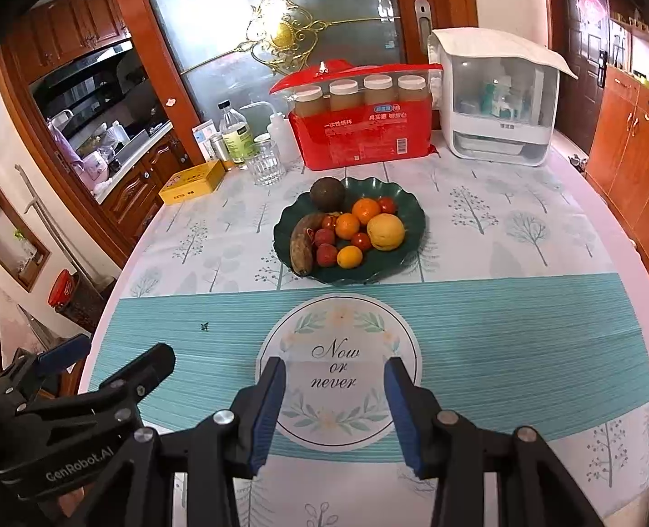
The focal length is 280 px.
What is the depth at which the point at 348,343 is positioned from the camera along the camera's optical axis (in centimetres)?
33.1

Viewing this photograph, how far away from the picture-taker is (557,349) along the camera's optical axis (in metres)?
0.249

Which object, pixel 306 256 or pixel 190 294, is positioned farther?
pixel 190 294

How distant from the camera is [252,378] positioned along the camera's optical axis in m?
0.326

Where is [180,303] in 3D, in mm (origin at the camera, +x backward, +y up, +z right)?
(-441, -65, -254)

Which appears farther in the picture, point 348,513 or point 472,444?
point 348,513

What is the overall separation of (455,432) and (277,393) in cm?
6.7

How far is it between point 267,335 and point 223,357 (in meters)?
0.073

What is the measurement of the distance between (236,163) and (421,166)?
0.484 metres

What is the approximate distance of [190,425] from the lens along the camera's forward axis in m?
0.295

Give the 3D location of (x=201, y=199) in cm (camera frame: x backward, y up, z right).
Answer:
(-66.5, 17.2, -32.0)

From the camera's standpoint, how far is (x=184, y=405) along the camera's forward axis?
12.42 inches

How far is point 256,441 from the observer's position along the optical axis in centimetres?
6.8

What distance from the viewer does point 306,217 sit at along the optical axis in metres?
0.445

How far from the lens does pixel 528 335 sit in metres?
0.275

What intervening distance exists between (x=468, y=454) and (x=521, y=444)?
0.75 inches

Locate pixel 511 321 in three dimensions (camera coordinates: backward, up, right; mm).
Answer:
(-293, -70, 241)

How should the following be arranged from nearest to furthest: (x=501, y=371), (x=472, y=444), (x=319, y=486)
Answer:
(x=472, y=444) < (x=319, y=486) < (x=501, y=371)

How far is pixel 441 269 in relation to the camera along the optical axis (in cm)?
37.1

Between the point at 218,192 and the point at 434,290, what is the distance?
22.25 inches

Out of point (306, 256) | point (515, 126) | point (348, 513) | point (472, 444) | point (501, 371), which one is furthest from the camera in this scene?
point (515, 126)

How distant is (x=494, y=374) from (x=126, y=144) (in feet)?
6.494
